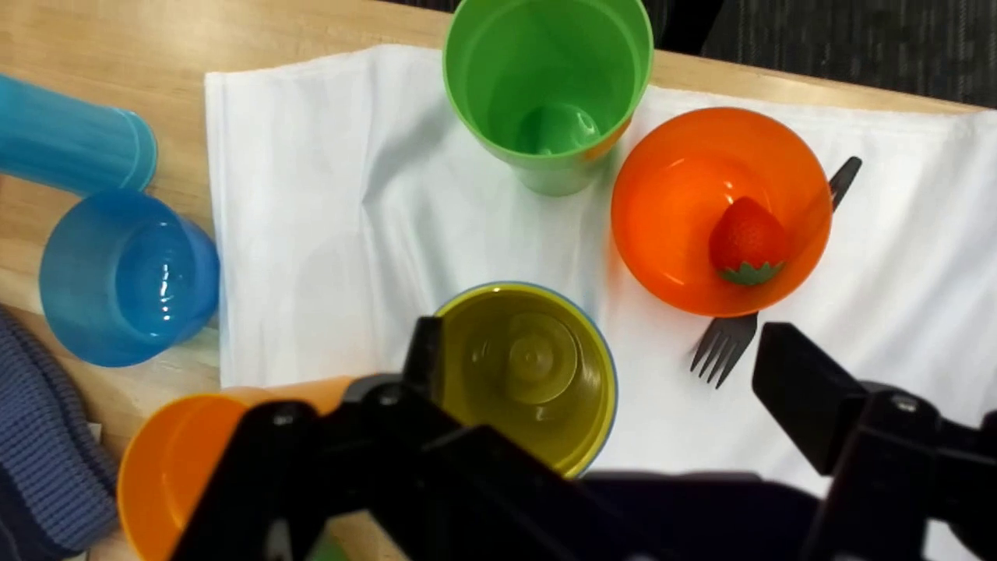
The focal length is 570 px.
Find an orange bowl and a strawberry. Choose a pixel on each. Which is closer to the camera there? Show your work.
Orange bowl: pixel (721, 154), depth: about 35.5 cm
Strawberry: pixel (749, 242), depth: about 32.3 cm
Comparison: 32.3 < 35.5
Closer: strawberry
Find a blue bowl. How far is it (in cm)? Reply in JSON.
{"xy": [129, 259], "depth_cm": 42.8}
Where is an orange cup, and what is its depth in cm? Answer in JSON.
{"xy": [177, 445], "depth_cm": 28.0}
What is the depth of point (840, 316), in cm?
35.3
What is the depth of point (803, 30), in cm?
120.1
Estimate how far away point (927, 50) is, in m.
1.164
